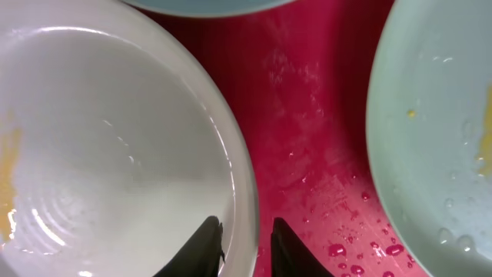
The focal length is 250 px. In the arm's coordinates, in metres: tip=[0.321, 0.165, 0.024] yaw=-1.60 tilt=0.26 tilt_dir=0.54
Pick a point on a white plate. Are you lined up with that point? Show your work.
White plate: pixel (431, 79)
Where the gripper would land: (251, 199)
Error right in the image ~ 0.071 m
Error up in the image ~ 0.056 m
Image right, in the arm's axes = (cos(yaw), sin(yaw)) = (cos(-1.60), sin(-1.60)) = (-0.029, -1.000)
Image up, in the arm's axes = (-sin(yaw), cos(yaw)) = (1.000, -0.029)
Move = error right * image right + error up * image up = 0.071 * (-0.029, -1.000) + 0.056 * (1.000, -0.029) = (0.054, -0.073) m
Goal = tip + move = (0.321, 0.165) + (0.054, -0.073) = (0.375, 0.092) m
Distance to move = sqrt(0.054**2 + (-0.073)**2) = 0.091 m
Lined up (within 0.02 m)? 0.091 >= 0.02, so no
